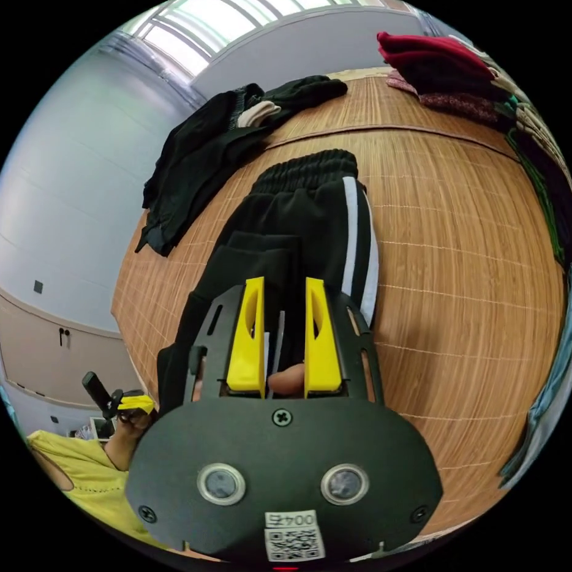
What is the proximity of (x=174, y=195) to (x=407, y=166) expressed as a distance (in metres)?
0.64

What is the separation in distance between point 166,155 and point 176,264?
65.0 centimetres

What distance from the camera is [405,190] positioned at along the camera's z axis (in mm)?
173

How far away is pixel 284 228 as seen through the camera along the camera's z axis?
6.92 inches

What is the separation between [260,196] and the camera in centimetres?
20.9

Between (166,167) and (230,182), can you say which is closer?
(230,182)

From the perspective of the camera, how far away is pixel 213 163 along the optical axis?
37.4 centimetres

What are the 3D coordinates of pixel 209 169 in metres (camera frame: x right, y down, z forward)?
(-0.214, -0.322, 0.384)

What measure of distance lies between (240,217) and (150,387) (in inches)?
19.28

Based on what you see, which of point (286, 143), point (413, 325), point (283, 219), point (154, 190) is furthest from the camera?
point (154, 190)

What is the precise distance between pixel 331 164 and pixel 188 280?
34.4cm

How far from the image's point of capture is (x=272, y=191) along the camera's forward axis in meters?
0.20

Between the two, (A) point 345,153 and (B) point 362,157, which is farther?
(B) point 362,157

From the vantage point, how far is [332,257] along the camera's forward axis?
0.14 meters

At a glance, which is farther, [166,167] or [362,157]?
[166,167]

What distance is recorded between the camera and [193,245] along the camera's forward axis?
0.38 metres

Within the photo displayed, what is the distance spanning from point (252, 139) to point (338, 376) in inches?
19.64

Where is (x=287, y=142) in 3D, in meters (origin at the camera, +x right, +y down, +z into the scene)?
(0.003, -0.346, 0.328)

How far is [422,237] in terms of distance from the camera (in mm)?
152

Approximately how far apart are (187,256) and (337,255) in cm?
37.9

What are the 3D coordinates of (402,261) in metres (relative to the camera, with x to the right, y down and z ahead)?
(0.125, -0.027, 0.158)

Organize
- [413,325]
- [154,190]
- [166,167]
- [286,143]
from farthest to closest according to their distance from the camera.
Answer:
[154,190] > [166,167] > [286,143] > [413,325]

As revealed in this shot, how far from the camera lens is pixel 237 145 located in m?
0.34
